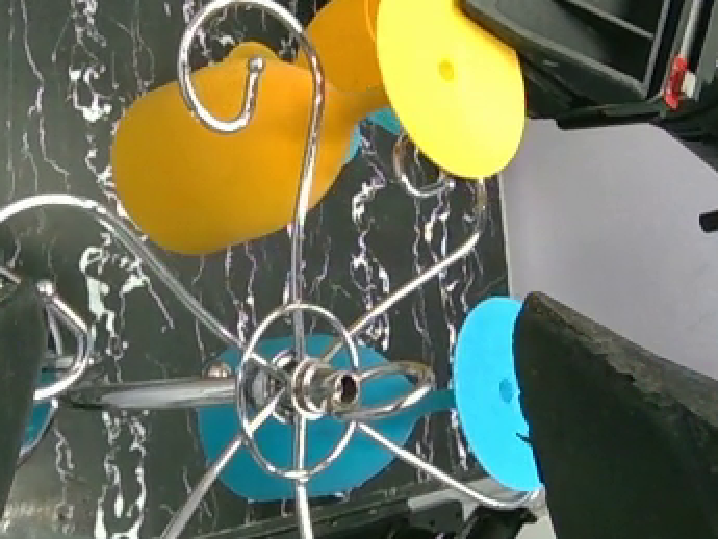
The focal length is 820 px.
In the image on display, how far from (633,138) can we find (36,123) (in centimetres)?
63.7

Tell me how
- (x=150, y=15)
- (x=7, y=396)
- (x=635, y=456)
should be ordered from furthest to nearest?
(x=150, y=15), (x=7, y=396), (x=635, y=456)

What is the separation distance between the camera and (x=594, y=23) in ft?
0.997

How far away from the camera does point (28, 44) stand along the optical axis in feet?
1.767

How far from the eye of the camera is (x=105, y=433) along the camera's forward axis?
56.1 cm

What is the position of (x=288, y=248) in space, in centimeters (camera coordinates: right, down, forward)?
(-6.2, -1.9, 70.3)

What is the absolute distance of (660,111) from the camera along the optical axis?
0.309 meters

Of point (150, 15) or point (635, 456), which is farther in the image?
point (150, 15)

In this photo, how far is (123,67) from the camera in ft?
1.951

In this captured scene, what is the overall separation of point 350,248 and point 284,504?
233 millimetres

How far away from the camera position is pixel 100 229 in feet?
1.871

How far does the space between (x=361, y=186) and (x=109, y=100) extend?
27.4 cm

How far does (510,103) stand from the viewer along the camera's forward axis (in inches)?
11.38

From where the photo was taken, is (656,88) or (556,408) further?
(656,88)

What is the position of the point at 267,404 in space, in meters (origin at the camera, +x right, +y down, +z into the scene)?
(-0.029, 0.042, 0.259)

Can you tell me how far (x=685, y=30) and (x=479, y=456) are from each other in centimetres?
17.5

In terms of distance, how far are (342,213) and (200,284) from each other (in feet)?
0.582

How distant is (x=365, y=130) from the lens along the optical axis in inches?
31.25

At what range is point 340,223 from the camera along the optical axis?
2.478 ft

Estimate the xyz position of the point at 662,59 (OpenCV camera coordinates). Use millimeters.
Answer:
(112, -78, 306)

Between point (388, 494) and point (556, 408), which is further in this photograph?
point (388, 494)

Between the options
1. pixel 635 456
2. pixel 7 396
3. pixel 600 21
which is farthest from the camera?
pixel 600 21
